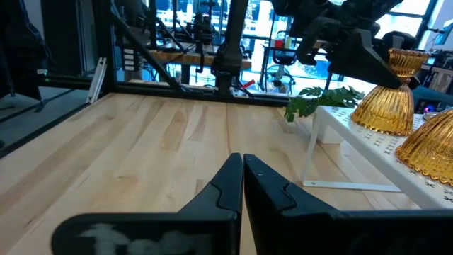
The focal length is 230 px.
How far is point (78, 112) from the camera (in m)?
0.573
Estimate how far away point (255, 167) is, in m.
0.090
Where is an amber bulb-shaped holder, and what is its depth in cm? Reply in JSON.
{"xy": [383, 113], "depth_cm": 26.3}
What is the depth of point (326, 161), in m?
0.478
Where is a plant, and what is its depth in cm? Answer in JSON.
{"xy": [340, 98], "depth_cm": 48.5}
